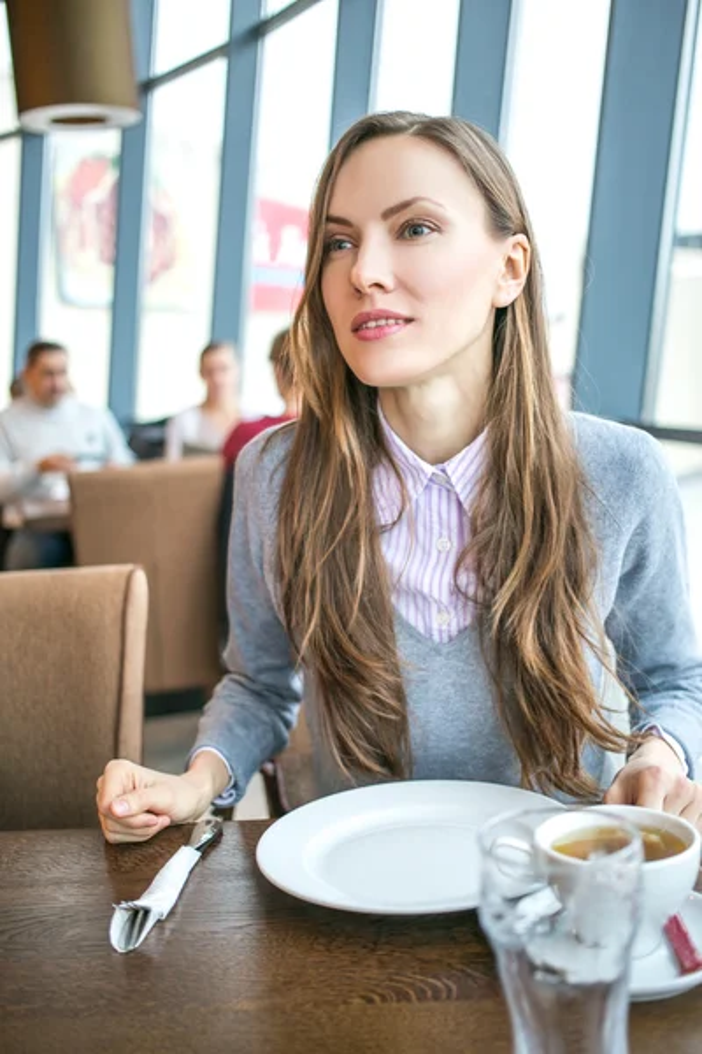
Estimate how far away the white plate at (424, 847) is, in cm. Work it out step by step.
Endpoints: (256, 862), (555, 804)
Real size ≈ 25.1 cm
Size in the image = √((555 - 256)² + (862 - 804)²) = 305 px
Focal length ≈ 1190 px
Distance from the camera = focal length × real size / size in the image = 1190 × 25.1 / 305 = 97.9 cm
